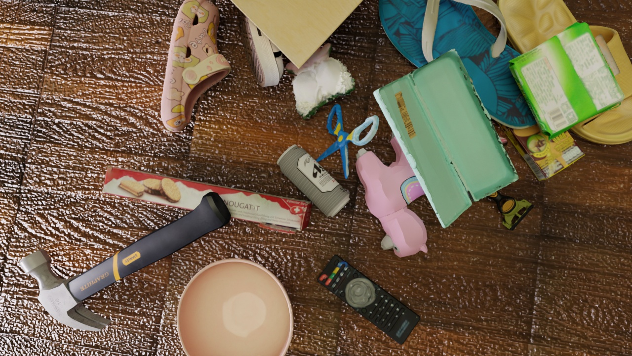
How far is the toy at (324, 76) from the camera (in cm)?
63.9
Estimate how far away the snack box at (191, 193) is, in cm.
61.7
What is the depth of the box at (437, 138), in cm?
56.1
